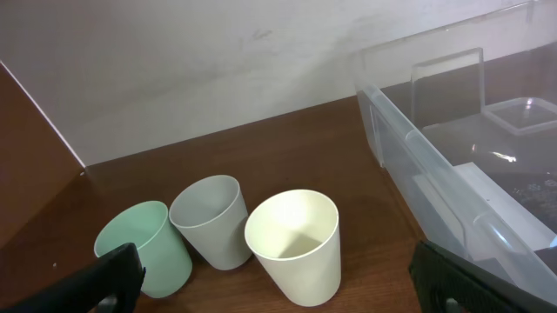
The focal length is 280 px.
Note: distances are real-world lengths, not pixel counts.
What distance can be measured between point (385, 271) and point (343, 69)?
1.420 ft

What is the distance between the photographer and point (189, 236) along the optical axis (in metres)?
0.27

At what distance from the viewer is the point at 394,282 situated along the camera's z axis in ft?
0.83

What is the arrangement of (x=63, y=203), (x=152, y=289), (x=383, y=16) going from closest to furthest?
(x=152, y=289), (x=383, y=16), (x=63, y=203)

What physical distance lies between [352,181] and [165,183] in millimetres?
337

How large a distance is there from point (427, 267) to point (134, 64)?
2.111 feet

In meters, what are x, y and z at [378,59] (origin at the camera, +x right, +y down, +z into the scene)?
(0.135, -0.135, 0.387)

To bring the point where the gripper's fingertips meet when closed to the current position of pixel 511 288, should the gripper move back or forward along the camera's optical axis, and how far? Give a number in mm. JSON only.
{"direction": "back", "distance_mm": 33}

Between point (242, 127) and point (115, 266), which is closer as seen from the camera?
point (115, 266)

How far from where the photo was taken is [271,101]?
2.024 ft

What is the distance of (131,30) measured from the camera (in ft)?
1.80

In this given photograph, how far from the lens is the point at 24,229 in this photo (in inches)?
20.75

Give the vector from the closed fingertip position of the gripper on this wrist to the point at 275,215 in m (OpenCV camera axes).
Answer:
(-0.003, 0.021, 0.171)

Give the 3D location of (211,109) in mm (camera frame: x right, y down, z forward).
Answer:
(-150, -107, 626)

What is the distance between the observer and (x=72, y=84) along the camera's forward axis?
60.2cm

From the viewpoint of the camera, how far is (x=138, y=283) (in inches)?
3.71

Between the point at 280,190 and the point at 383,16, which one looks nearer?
the point at 280,190

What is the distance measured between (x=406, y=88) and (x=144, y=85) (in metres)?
0.52

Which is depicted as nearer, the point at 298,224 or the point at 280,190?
the point at 298,224

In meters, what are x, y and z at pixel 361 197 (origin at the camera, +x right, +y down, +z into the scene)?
(0.101, 0.050, 0.350)

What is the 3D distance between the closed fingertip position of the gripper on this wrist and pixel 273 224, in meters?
0.17

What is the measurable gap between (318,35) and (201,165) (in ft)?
1.12

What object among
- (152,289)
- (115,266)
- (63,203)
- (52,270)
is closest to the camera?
(115,266)

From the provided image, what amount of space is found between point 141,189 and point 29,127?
30.9 centimetres

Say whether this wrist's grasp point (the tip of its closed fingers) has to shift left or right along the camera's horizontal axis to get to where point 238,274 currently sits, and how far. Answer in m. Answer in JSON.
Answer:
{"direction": "left", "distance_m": 0.044}

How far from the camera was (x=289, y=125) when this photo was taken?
1.885 ft

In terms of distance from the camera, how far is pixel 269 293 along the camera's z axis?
277mm
